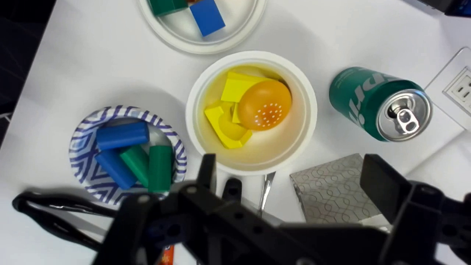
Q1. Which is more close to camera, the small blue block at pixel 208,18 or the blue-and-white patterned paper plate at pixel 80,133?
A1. The closer one is the small blue block.

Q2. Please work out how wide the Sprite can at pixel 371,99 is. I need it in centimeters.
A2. 6.2 centimeters

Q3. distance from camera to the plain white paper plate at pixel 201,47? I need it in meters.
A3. I'd say 0.325 meters.

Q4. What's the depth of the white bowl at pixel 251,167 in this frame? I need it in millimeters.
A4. About 337 millimeters.

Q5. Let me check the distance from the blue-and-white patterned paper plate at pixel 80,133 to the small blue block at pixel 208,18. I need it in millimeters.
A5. I'd say 205 millimeters.

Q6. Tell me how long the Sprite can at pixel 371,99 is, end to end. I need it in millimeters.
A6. It comes to about 123 millimeters.

